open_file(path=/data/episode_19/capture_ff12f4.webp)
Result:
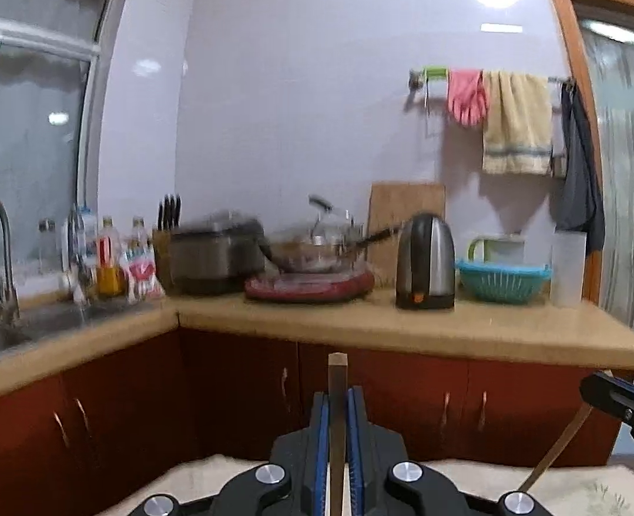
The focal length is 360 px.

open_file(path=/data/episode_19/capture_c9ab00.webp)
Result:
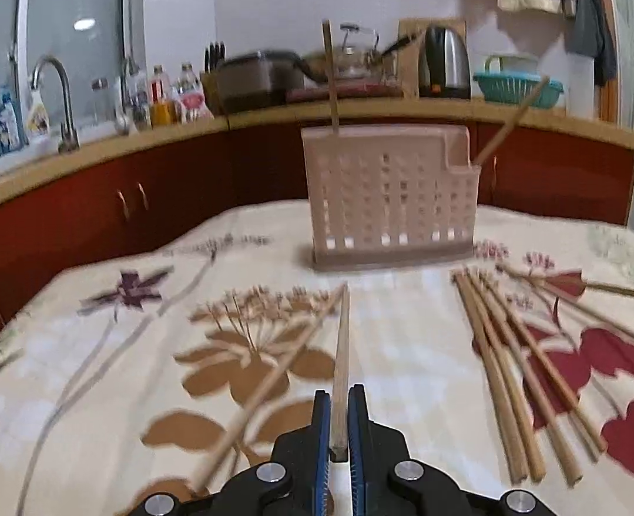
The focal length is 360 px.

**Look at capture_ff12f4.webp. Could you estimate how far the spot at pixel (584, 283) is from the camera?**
958 mm

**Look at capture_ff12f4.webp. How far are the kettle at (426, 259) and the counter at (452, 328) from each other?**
182 mm

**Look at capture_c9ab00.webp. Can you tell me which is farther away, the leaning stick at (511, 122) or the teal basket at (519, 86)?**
The teal basket

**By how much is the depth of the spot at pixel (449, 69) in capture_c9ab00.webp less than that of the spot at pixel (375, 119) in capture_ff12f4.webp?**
415 mm

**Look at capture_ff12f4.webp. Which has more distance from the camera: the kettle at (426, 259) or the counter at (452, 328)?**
The kettle

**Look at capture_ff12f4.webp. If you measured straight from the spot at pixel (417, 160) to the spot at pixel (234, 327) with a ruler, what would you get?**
825 mm

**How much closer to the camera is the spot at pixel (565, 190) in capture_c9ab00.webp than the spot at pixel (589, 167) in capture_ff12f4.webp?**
213 mm

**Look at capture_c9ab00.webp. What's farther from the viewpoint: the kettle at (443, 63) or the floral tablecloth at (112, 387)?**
The kettle

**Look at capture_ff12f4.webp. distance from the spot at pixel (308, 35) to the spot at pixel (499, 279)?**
1215 mm

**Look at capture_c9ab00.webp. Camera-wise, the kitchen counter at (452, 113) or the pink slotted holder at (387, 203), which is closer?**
The pink slotted holder

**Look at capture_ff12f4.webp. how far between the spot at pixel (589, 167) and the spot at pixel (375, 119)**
757 mm

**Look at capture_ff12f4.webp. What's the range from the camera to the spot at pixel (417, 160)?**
1190 mm

